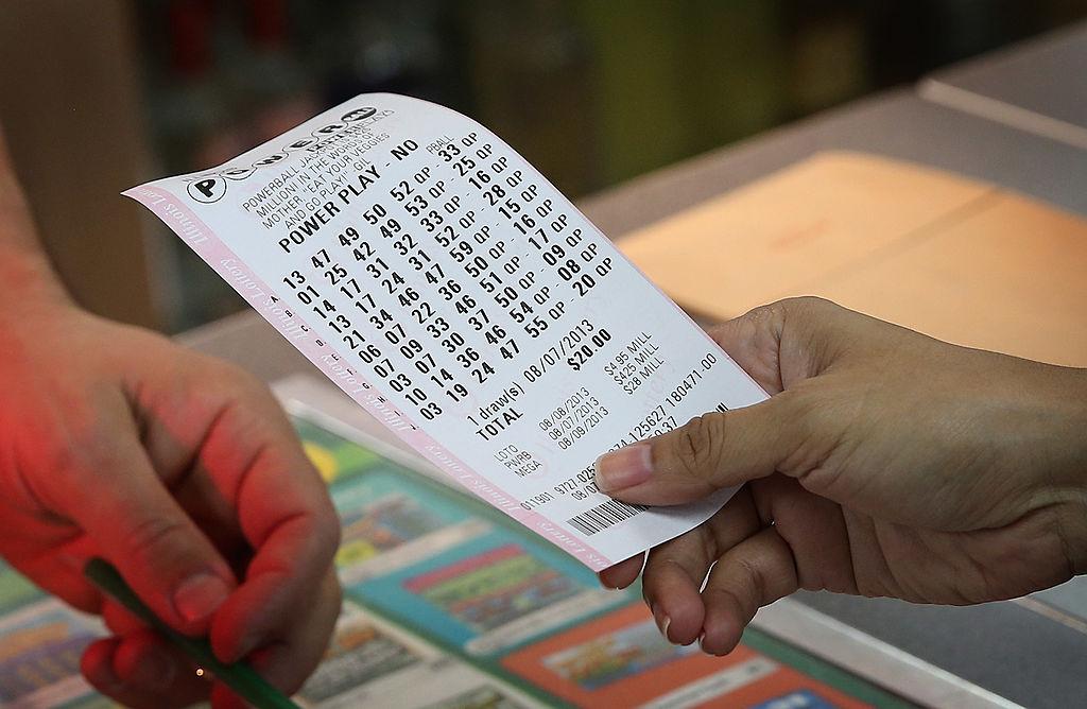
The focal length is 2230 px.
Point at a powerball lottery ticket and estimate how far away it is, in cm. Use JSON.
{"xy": [460, 307], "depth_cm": 58.3}
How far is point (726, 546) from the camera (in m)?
0.63
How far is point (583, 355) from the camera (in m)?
0.59
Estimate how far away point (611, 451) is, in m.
0.58
